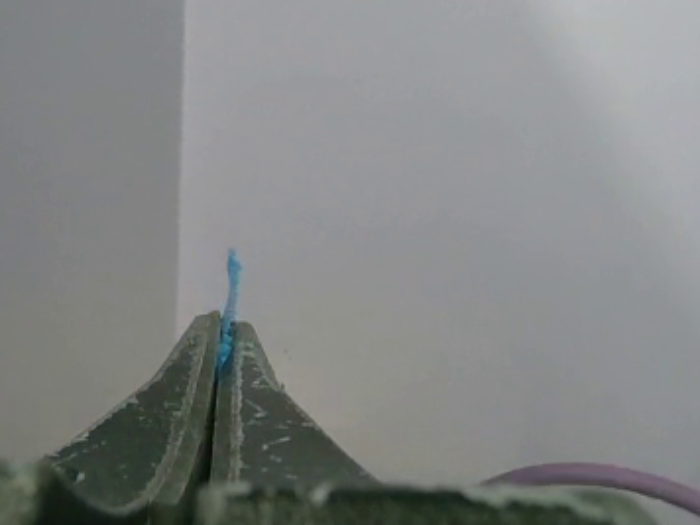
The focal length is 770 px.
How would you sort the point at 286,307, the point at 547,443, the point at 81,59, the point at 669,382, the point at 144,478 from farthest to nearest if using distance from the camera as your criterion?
the point at 286,307
the point at 547,443
the point at 669,382
the point at 81,59
the point at 144,478

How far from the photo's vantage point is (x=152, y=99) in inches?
32.79

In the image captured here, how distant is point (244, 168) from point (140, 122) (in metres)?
0.127

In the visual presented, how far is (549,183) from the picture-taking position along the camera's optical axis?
2.509 feet

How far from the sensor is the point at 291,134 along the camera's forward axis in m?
0.836

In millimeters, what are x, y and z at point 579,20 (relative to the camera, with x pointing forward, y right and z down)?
(722, 206, -220)

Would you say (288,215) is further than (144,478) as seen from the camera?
Yes

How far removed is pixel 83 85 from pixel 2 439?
1.174ft

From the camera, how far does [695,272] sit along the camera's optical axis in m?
0.743

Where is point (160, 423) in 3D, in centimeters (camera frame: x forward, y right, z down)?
(9.0, -2.3, 1.9)

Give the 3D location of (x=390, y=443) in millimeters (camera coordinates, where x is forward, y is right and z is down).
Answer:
(892, 43, 205)

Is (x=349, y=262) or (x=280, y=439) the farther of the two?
(x=349, y=262)

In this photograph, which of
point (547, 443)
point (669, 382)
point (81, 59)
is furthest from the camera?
point (547, 443)

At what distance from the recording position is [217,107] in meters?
0.857

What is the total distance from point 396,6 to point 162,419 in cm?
73.2

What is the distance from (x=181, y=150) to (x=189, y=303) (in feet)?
0.622

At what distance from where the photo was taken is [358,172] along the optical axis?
82.3 centimetres

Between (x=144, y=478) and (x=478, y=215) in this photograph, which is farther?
(x=478, y=215)

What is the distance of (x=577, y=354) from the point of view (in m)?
0.797

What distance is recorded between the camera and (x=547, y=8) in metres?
0.727

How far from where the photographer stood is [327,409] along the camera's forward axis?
909mm

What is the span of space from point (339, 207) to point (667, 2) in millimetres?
362

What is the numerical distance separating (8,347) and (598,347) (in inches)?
22.59
